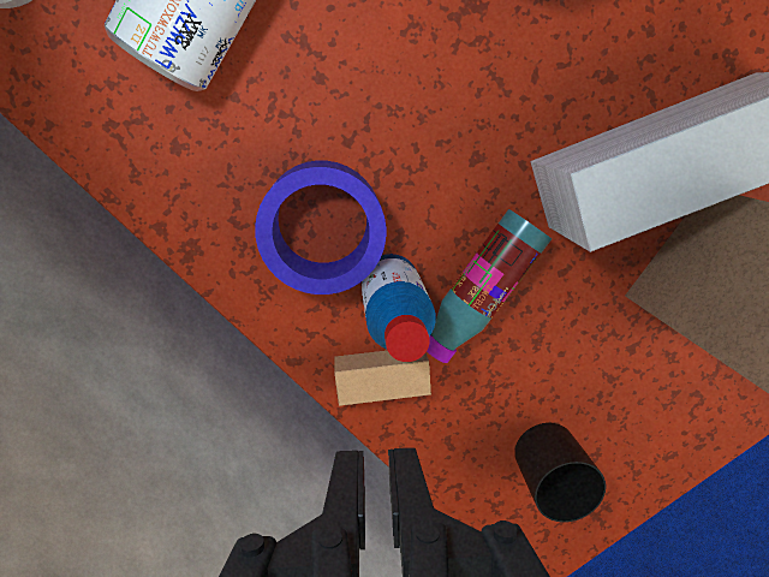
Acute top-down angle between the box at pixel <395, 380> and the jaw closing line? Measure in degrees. 3°
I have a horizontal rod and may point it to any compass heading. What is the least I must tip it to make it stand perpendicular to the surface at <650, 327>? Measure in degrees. 90°
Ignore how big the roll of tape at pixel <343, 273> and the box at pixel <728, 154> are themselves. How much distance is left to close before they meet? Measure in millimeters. 135 mm
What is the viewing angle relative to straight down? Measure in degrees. 20°
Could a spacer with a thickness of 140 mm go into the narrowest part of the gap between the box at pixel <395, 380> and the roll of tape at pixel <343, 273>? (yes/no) no
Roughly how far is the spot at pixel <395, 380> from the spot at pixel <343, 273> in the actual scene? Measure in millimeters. 116 mm
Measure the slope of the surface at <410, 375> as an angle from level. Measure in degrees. 0°
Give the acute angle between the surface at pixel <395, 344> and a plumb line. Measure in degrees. 90°
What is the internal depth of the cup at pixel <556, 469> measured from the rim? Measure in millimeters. 61 mm
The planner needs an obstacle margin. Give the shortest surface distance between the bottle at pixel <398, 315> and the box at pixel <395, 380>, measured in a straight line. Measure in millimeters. 41 mm
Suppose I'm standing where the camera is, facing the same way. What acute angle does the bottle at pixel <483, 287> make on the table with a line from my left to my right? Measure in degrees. 56°
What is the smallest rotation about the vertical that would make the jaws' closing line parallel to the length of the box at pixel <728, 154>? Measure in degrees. 19°
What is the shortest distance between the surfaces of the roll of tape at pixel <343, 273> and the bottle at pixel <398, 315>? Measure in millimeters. 5 mm
